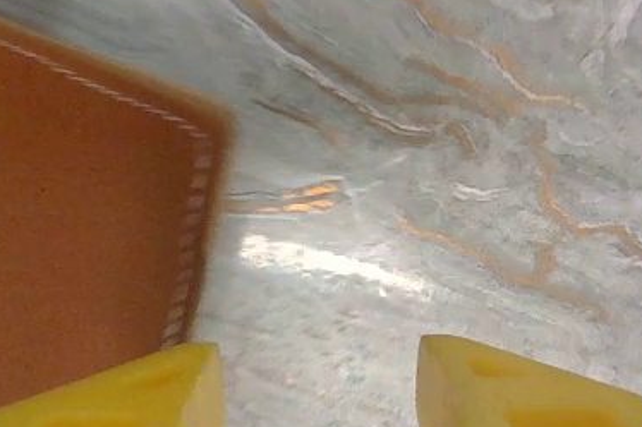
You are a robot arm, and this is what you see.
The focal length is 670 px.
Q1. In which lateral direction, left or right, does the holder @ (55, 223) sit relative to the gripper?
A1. left

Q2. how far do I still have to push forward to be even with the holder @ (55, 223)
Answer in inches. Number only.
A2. 1.6

